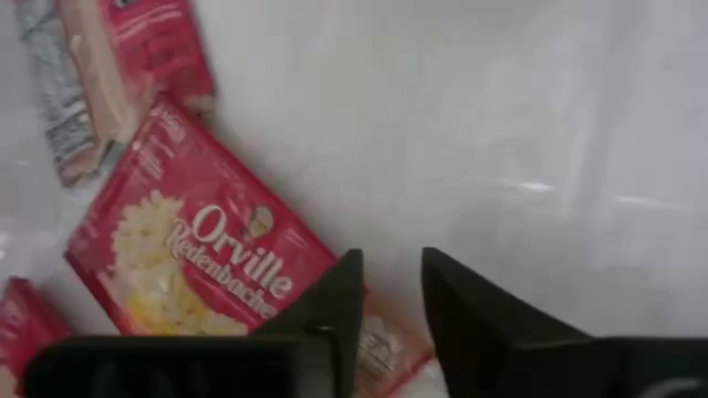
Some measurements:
Quick check: if the gripper pushes 1 centimetre straight ahead, do the fingertips go beyond the popcorn bag near x=195, y=255? True or false? -> false
From the popcorn bag near x=195, y=255, which vertical direction in the image leads to the red packet near x=151, y=27? Say up or down. -> up
In this photo, is the gripper on the left or the right side of the popcorn bag near x=195, y=255? -> right
Along the horizontal axis, does the gripper sit right of the red packet near x=151, y=27? True or false? -> true
